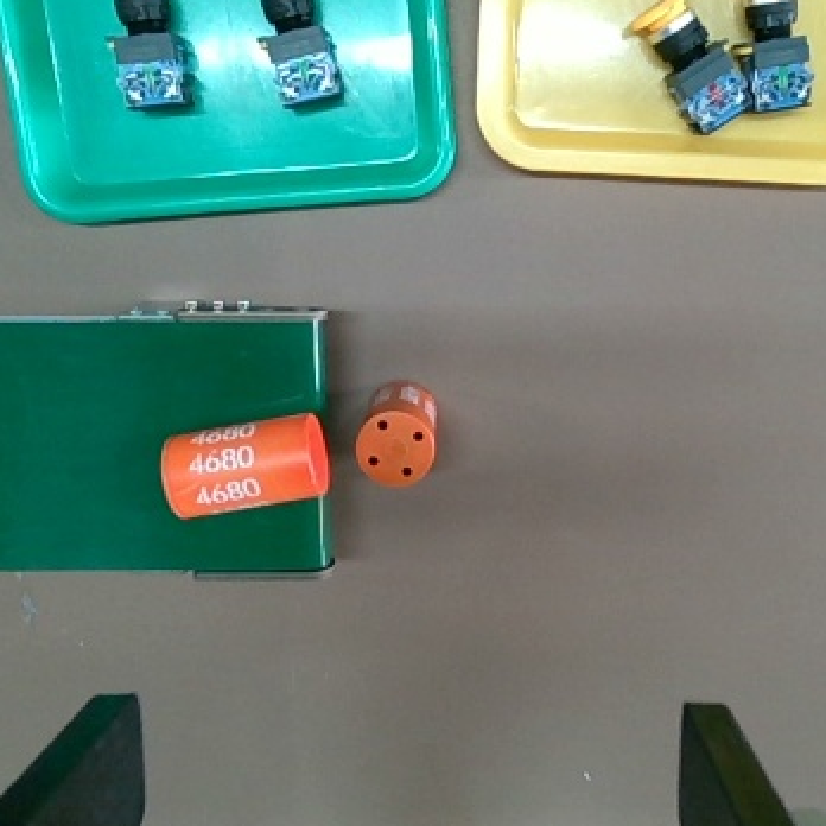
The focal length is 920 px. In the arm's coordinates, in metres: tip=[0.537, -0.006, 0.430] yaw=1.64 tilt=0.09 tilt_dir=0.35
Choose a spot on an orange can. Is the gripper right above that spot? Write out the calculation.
Orange can: at (233, 468)
Going straight down, the gripper lands at: (439, 347)
Offset right in the image ≈ -0.113 m
Offset up in the image ≈ -0.051 m
Image right, in the arm's axes = (cos(yaw), sin(yaw)) = (cos(1.64), sin(1.64)) = (-0.069, 0.998)
Image up, in the arm's axes = (-sin(yaw), cos(yaw)) = (-0.998, -0.069)
Move = offset right · image right + offset up · image up = -0.113 · (-0.069, 0.998) + (-0.051) · (-0.998, -0.069) = (0.059, -0.109) m
Target = tip + move = (0.537, -0.006) + (0.059, -0.109) = (0.596, -0.115) m
Distance to move = √(0.059² + (-0.109)²) = 0.124 m
Lined up (within 0.02 m)? 0.124 ≥ 0.02, so no
